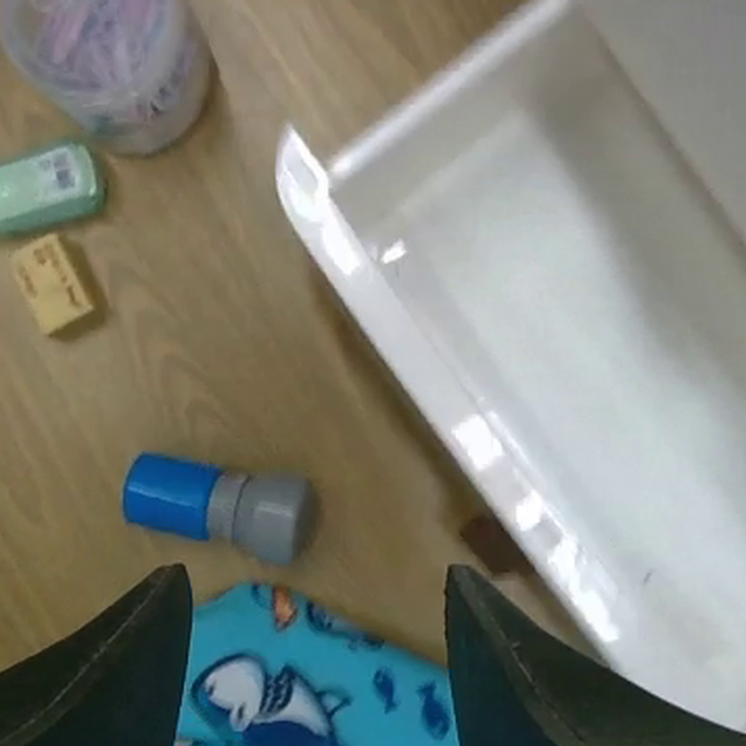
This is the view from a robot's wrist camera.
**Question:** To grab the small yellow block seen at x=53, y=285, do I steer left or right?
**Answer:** left

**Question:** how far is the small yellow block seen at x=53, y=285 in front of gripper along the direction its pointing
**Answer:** roughly 16.7cm

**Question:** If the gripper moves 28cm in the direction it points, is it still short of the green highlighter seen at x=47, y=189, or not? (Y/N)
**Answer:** N

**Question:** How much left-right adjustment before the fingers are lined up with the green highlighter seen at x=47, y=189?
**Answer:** left: 10.2cm

